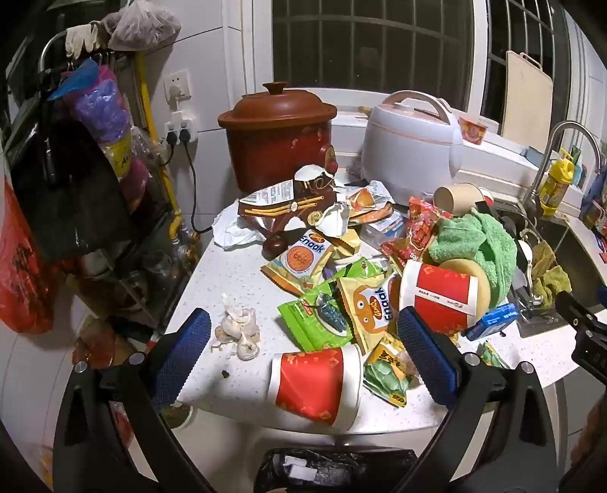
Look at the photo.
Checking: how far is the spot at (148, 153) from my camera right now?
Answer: 51.2 centimeters.
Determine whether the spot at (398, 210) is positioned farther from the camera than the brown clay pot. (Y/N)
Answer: Y.
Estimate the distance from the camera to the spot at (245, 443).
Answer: 61.5 centimeters.
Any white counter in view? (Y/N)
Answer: Y.
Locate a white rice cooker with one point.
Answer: (412, 144)
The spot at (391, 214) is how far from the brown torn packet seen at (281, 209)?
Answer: 18.3 centimeters.
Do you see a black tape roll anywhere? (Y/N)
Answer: N.
